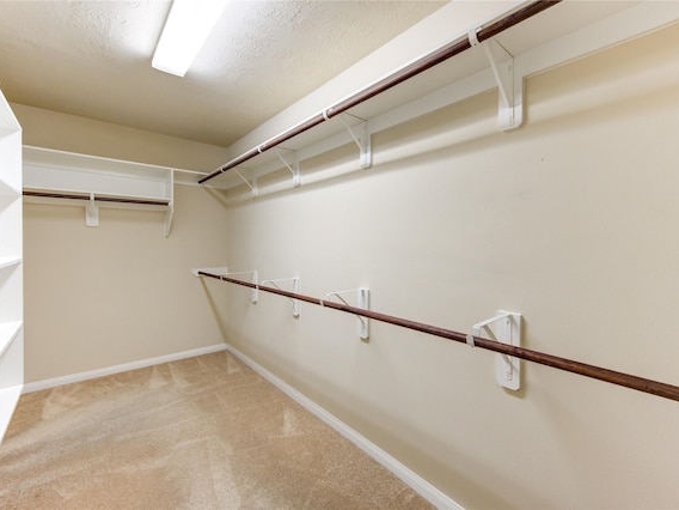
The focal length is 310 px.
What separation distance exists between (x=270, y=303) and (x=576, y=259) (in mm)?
2307

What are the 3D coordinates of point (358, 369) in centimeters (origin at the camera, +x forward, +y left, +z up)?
(192, -12, -71)

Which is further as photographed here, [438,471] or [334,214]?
[334,214]

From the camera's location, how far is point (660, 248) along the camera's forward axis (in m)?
0.90

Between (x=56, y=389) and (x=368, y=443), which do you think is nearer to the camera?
(x=368, y=443)

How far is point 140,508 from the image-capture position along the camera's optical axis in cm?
150

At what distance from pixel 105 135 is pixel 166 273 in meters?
1.38

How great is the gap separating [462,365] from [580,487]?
534mm

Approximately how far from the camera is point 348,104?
1471 mm

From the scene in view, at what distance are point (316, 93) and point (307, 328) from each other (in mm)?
1697

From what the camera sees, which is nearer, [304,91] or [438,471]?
[438,471]

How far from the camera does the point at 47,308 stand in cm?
273

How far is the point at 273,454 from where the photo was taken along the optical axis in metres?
1.84

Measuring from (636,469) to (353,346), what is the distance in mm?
1318

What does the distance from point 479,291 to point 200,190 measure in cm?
311

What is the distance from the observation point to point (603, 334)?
3.30 ft

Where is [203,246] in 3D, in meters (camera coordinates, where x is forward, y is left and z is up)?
(3.49, 1.49, 0.10)

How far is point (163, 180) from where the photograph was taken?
318 cm

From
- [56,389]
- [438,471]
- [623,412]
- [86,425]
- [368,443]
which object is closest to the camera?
[623,412]

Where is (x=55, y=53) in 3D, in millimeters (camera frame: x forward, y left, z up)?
(1848, 1631, 1160)

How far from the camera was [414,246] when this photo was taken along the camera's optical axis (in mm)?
1570

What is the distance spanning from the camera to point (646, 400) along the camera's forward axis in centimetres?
92

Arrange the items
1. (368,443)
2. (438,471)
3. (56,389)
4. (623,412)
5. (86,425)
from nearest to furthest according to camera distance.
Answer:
(623,412), (438,471), (368,443), (86,425), (56,389)
